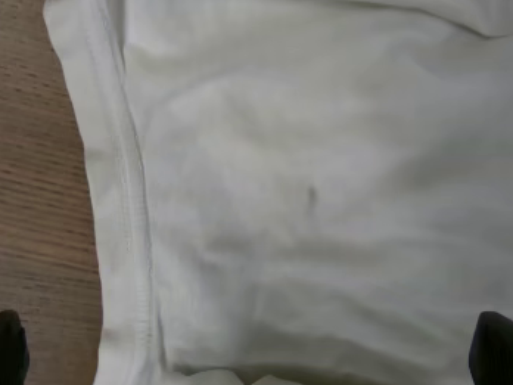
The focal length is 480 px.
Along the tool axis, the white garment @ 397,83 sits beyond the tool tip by 11 cm.
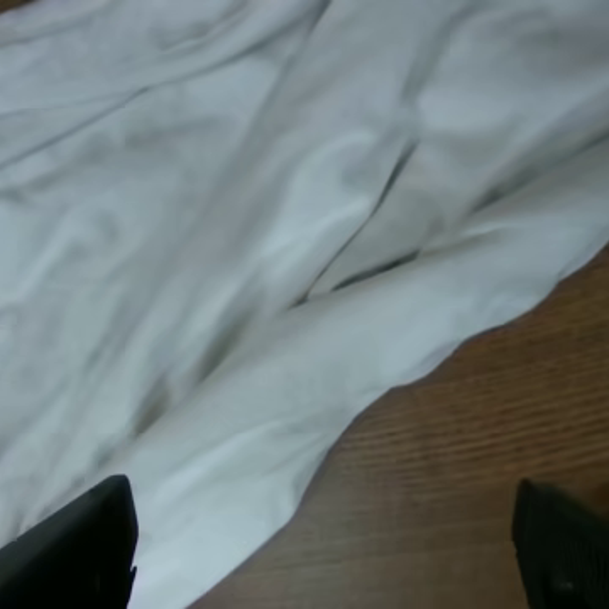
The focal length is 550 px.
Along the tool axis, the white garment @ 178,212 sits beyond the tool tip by 13 cm.
